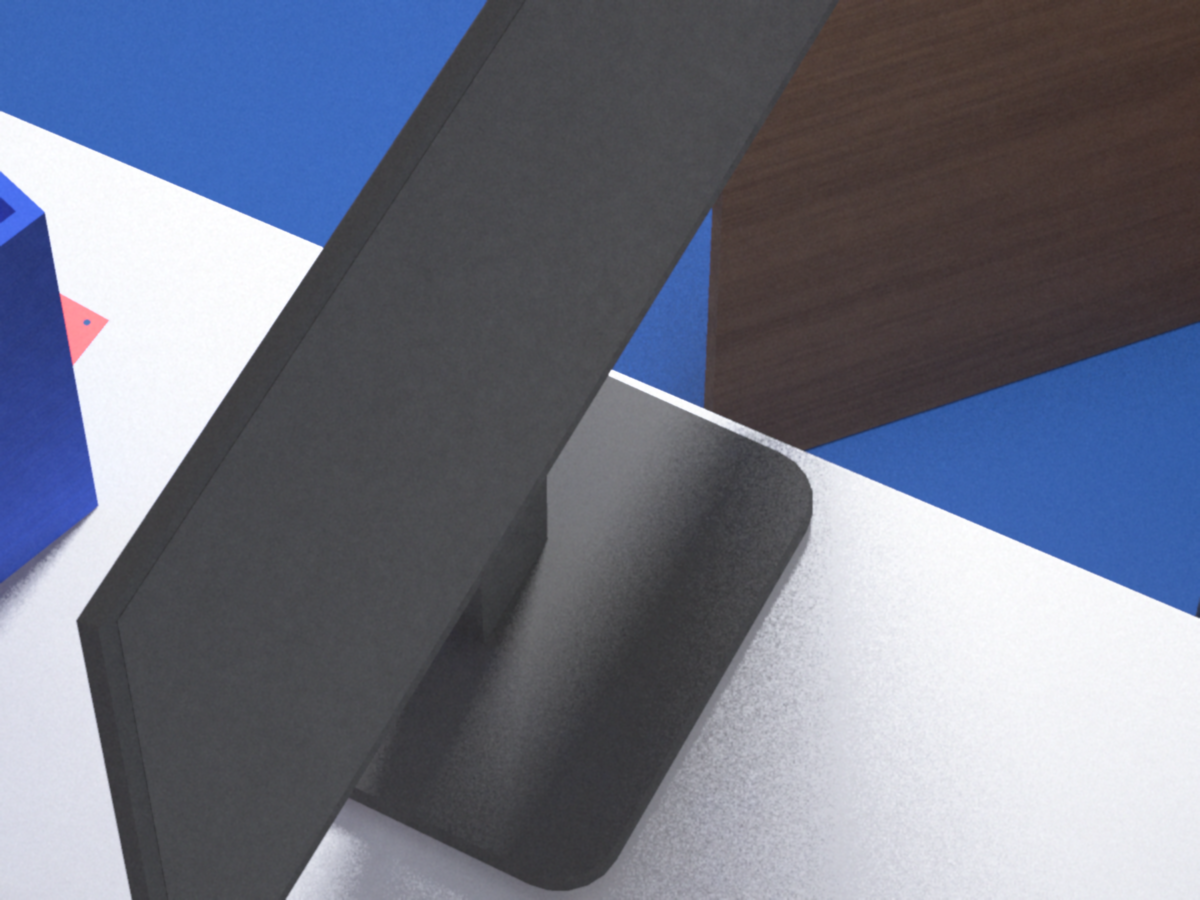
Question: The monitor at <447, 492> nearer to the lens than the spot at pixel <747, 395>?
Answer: yes

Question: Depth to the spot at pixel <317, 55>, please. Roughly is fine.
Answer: approx. 3.0 metres

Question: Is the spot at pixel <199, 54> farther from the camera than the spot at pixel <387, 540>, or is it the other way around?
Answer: the spot at pixel <199, 54>

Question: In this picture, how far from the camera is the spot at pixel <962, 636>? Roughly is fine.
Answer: approx. 1.9 metres

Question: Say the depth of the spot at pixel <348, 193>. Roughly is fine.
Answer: approx. 2.9 metres

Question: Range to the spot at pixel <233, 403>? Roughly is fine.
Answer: approx. 1.4 metres

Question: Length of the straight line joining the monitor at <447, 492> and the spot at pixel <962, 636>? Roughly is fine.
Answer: approx. 0.3 metres

